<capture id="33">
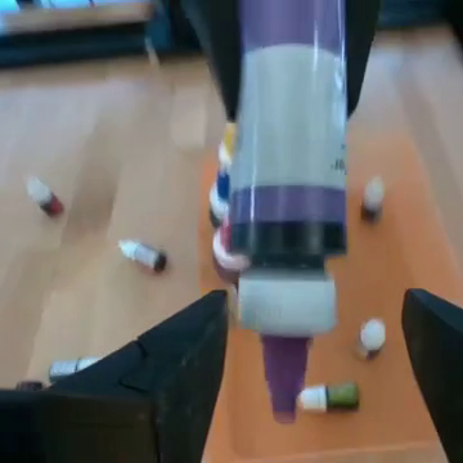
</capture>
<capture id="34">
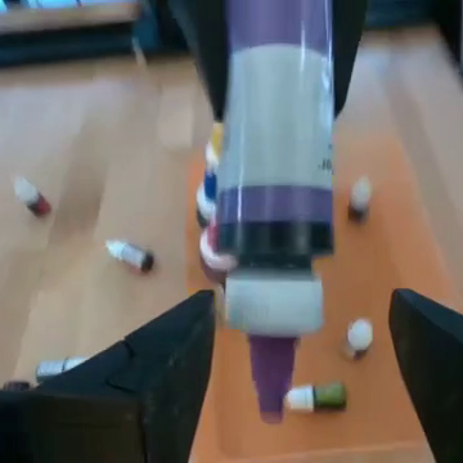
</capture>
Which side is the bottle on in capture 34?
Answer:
left
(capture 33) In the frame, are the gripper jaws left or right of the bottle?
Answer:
right
